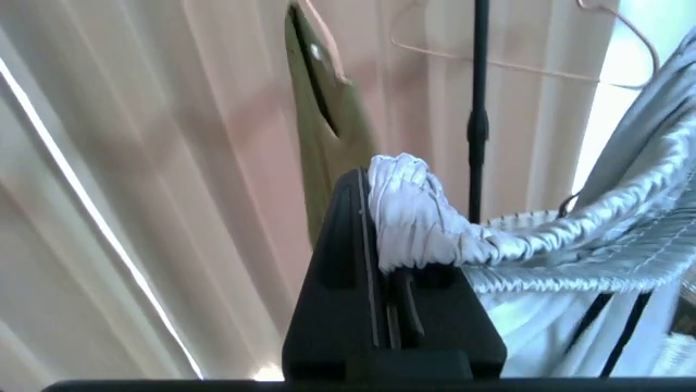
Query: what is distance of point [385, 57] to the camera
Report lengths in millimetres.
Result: approx. 698 mm
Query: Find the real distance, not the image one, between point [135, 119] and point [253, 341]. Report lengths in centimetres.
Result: approx. 62.2 cm
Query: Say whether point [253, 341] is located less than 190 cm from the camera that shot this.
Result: yep
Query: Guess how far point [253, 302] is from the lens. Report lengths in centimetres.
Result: approx. 85.5 cm
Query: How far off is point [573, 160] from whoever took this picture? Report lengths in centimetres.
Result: approx. 114.0 cm
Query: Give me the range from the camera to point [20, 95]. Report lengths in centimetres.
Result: approx. 49.0 cm
